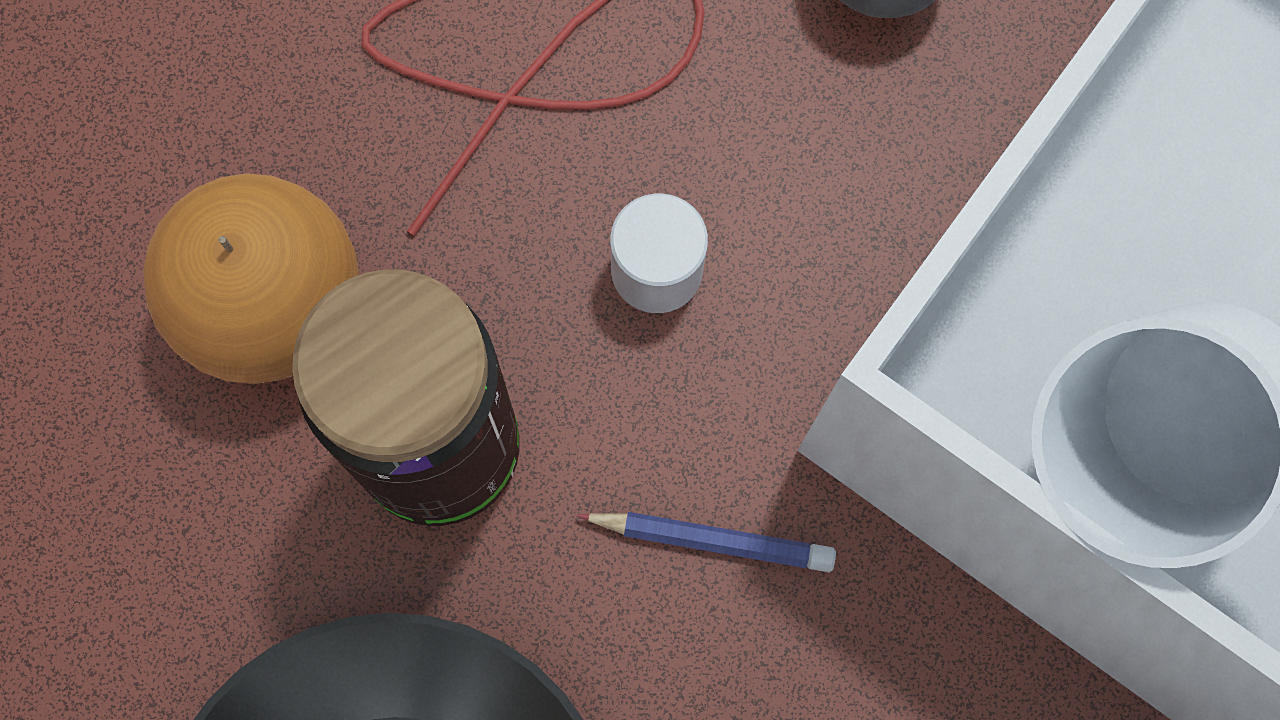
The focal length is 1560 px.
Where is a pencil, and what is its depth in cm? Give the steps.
Pixel: (717, 540)
Edge pixels: (577, 515), (834, 560)
Span in pixels = √((834 − 577)² + (560 − 515)²) = 261 px
Physical span ≈ 9.4 cm
Depth = focal length × physical span ÷ span in pixels = 1560 × 9.4 ÷ 261 = 56.2 cm
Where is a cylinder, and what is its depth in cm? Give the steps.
Pixel: (658, 252)
Edge pixels: (659, 194), (659, 312)
Span in pixels = 312 − 194 = 118 px
Physical span ≈ 4.5 cm
Depth = focal length × physical span ÷ span in pixels = 1560 × 4.5 ÷ 118 = 59.5 cm
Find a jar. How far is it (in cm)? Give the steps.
Pixel: (408, 396)
Edge pixels: (341, 463), (484, 326)
Span in pixels = √((484 − 341)² + (463 − 326)²) = 198 px
Physical span ≈ 6.0 cm
Depth = focal length × physical span ÷ span in pixels = 1560 × 6.0 ÷ 198 = 47.3 cm
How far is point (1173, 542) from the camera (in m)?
0.47
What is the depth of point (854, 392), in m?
0.47
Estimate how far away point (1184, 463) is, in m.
0.53
